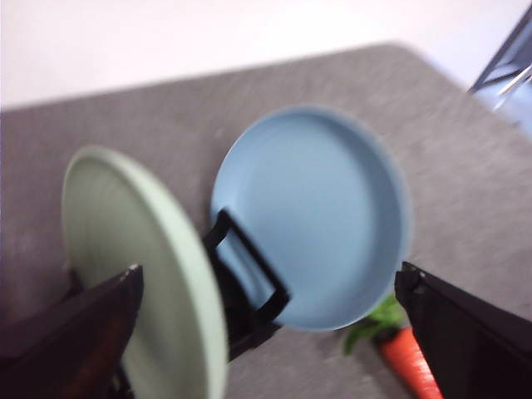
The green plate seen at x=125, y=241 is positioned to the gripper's left.
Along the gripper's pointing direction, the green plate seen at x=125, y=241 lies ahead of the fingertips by 108 millimetres.
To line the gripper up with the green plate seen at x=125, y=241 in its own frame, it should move 96 millimetres left and 40 millimetres down.
